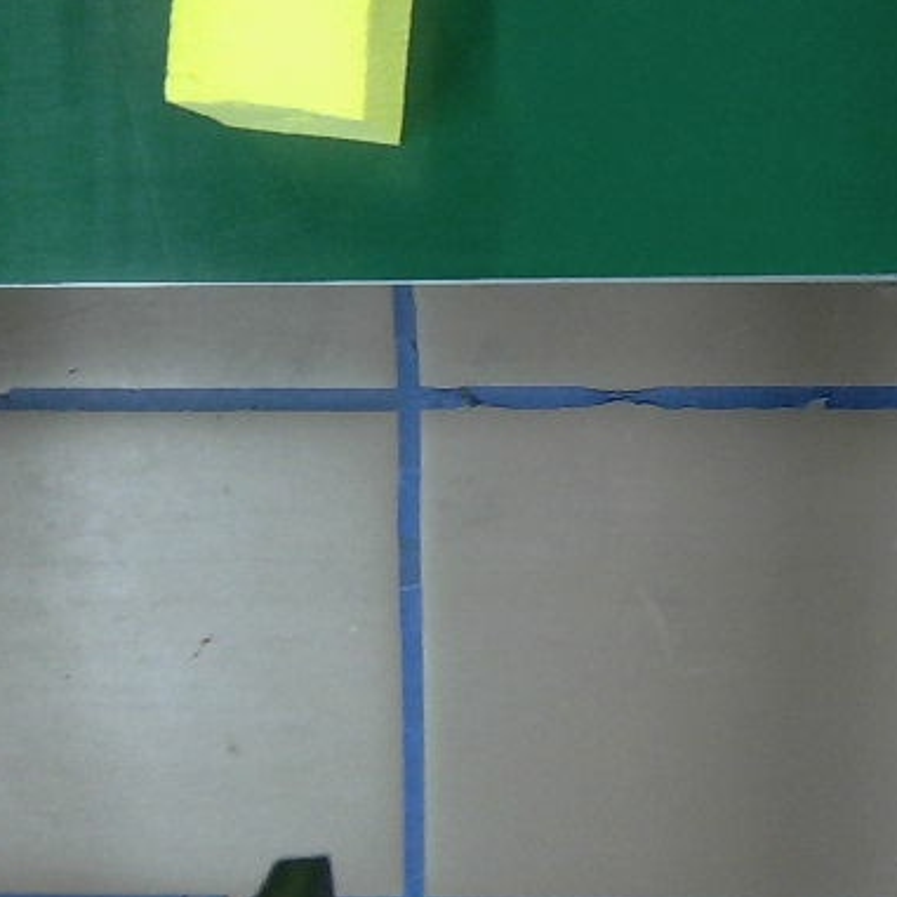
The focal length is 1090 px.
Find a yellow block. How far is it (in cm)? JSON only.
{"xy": [288, 3], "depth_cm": 32.9}
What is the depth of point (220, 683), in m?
0.50
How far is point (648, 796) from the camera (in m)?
0.51
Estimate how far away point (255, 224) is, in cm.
39.0
